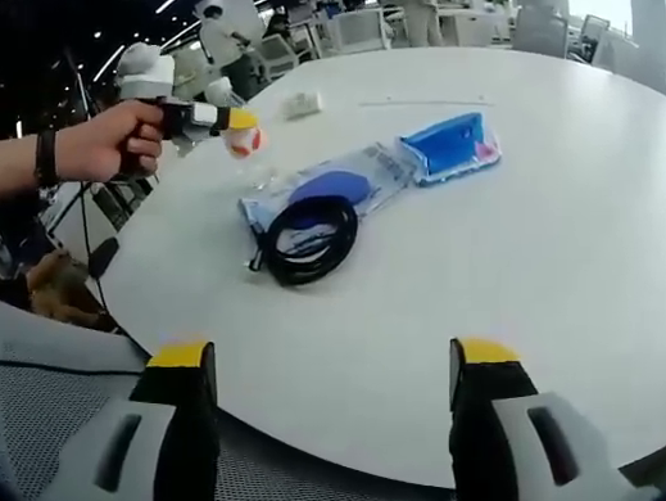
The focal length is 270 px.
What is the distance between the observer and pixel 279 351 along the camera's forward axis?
22.8cm

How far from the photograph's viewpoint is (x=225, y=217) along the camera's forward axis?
37.9 cm

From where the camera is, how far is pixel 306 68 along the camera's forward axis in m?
0.90

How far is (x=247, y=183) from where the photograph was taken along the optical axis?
427 millimetres

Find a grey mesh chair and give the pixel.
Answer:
[37, 438]

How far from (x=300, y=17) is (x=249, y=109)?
3.07 metres

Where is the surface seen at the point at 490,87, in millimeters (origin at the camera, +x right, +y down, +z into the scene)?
(353, -350, 445)

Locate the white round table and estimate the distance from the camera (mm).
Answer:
[531, 221], 231 mm

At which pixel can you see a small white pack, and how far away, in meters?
[304,104], 0.531 meters

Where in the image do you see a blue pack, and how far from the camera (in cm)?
(448, 147), 31.0 cm

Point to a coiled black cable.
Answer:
[307,237]

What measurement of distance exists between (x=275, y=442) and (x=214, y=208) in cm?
35.0

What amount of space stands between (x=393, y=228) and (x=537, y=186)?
0.635 feet

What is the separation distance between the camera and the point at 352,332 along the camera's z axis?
0.22 meters

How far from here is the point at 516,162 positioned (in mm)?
289

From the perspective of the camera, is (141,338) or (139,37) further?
(139,37)

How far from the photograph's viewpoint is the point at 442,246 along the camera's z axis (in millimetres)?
250

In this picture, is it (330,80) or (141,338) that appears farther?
(330,80)

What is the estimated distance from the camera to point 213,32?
90.20 inches

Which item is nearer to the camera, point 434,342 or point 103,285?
point 434,342

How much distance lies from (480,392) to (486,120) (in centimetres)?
45.3

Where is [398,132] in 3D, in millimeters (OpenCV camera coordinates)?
(107, -188, 401)
